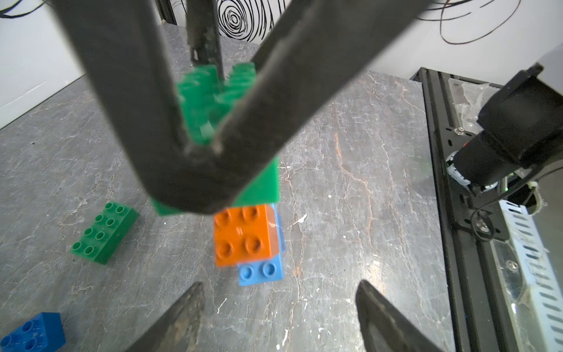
the green square brick at (98,242), width
Use inches. Reply in plain English.
The green square brick at (98,242) has a width of 1.5 in.
I want the one farther from the camera, the green square brick at (98,242) or the blue brick at (49,334). Reply in plain English.
Comparing the blue brick at (49,334) and the green square brick at (98,242), the more distant object is the green square brick.
